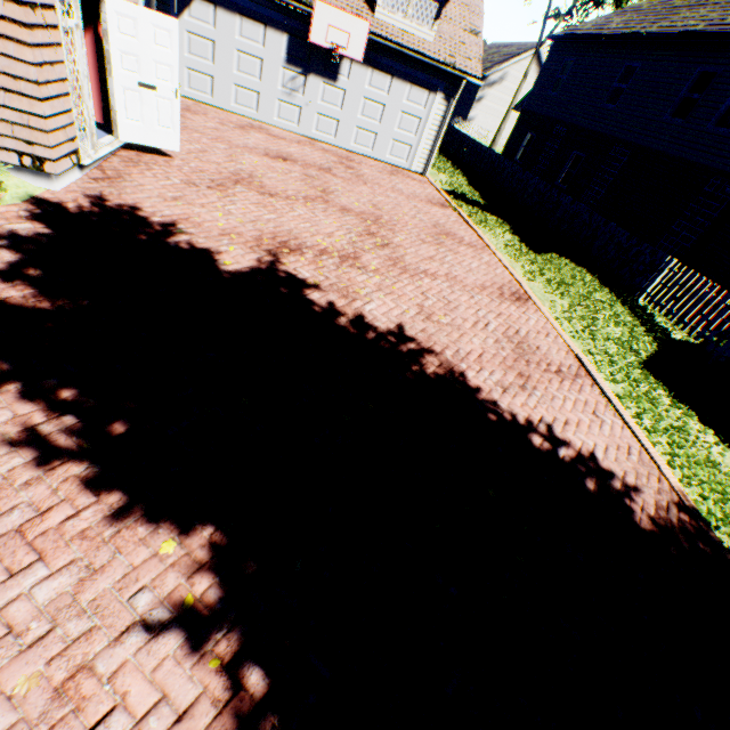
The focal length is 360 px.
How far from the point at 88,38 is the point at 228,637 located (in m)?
9.71

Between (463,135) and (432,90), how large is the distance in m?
11.4

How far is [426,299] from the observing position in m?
7.06

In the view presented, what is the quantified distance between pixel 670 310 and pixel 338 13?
1310 centimetres

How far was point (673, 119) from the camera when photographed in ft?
44.4

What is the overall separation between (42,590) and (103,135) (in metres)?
8.44

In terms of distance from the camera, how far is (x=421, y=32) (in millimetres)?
12273

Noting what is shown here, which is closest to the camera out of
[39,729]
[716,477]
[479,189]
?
[39,729]

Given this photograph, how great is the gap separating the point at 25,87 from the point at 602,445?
9611 millimetres

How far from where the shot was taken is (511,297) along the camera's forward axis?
844cm

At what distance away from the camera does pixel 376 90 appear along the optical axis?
13047mm

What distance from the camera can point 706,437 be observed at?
22.7 feet

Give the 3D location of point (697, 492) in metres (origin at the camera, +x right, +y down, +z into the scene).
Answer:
(5.18, 1.98, 5.69)

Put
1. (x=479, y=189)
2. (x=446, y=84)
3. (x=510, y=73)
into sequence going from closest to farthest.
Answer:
1. (x=446, y=84)
2. (x=479, y=189)
3. (x=510, y=73)

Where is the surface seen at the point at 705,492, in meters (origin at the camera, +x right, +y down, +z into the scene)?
(5.38, 2.01, 5.77)

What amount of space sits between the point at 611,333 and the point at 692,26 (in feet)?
46.5

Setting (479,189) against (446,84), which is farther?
(479,189)

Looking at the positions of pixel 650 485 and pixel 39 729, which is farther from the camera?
pixel 650 485

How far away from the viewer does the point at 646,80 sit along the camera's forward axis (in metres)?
14.9

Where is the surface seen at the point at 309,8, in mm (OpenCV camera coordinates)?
(-1711, -11024, 11289)

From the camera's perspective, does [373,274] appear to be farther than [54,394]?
Yes

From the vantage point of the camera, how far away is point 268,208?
7.84 meters

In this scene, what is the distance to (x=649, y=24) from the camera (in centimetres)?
1548
